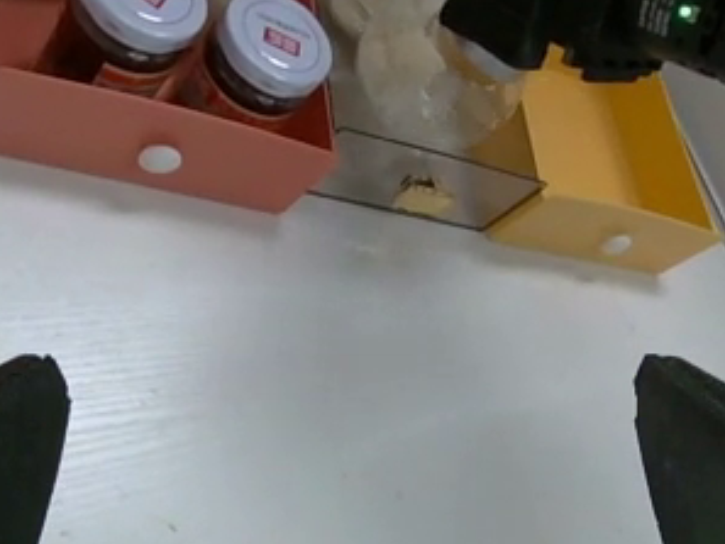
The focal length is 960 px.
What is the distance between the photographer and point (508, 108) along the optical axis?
0.58m

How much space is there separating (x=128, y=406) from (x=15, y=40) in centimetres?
20.9

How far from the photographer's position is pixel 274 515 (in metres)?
0.48

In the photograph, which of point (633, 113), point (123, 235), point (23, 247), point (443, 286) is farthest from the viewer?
point (633, 113)

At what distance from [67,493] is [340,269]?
0.21m

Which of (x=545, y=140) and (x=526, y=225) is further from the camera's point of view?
(x=545, y=140)

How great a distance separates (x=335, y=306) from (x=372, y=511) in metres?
0.12

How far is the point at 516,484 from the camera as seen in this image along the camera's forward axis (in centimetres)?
57.5

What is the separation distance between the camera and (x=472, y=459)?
56.4cm

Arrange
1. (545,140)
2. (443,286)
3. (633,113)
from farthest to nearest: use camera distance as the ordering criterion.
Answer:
1. (633,113)
2. (545,140)
3. (443,286)

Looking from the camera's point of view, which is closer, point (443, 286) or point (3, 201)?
point (3, 201)

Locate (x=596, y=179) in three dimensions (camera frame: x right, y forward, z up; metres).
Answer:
(0.189, 0.767, 0.075)

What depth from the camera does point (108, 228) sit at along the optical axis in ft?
1.63

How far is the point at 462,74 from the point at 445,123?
3.4cm

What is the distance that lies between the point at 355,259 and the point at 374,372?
0.07m

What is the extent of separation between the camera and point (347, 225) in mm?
592

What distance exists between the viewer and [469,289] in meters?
0.63

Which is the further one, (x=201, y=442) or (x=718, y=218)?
(x=718, y=218)

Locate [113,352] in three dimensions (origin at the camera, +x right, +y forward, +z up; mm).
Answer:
(-121, 467, -39)

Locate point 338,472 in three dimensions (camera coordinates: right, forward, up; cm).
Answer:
(-1.3, 50.8, -10.6)

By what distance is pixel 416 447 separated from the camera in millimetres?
544

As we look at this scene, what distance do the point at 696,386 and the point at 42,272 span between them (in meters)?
0.40

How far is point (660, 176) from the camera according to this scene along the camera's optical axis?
766 mm
